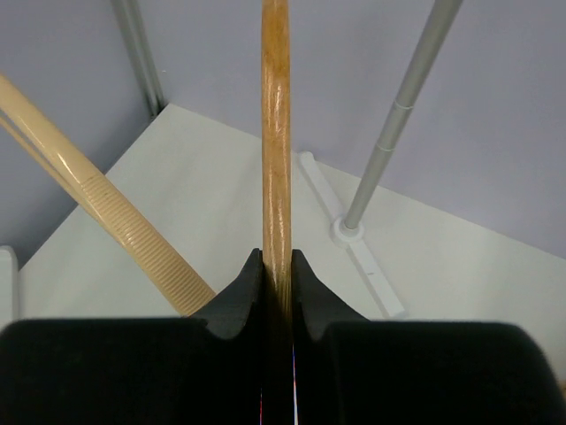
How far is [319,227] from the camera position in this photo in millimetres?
639

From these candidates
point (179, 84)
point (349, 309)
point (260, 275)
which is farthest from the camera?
point (179, 84)

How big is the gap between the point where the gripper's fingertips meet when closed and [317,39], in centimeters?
45.6

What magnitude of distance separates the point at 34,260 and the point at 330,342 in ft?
2.205

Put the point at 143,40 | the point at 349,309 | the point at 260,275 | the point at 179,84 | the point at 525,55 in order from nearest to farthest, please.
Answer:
the point at 349,309 → the point at 260,275 → the point at 525,55 → the point at 143,40 → the point at 179,84

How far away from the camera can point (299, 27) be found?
50.2 centimetres

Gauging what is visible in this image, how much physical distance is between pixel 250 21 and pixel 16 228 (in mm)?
505

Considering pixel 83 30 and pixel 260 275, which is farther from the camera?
pixel 83 30

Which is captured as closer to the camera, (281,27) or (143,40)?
(281,27)

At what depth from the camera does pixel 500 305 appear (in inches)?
23.34

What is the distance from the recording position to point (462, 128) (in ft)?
1.716

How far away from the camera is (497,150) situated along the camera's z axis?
0.528 m

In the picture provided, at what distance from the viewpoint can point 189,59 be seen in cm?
64.0

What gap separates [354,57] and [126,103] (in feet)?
1.506

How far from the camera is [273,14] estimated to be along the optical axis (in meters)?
0.130

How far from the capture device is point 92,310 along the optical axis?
532 mm

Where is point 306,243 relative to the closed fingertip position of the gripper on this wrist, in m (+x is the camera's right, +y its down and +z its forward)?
(0.041, 0.030, 0.471)

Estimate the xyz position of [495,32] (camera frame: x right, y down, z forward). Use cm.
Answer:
(25.2, -21.8, 40.6)

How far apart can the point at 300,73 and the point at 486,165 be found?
33.9 cm

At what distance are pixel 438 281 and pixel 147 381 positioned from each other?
2.128 feet

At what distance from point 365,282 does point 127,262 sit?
0.403 m

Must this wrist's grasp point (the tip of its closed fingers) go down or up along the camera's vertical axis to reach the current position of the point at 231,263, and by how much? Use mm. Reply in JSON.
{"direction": "down", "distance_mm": 62}

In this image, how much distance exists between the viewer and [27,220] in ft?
1.886

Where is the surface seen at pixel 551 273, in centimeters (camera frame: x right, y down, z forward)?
(49.7, 10.7, 63.4)

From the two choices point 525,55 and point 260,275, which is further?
point 525,55

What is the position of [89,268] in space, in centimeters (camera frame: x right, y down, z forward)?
(-32.1, 8.7, 56.4)

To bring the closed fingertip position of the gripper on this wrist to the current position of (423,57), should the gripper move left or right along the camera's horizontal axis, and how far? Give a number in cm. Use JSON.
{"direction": "right", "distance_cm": 12.8}
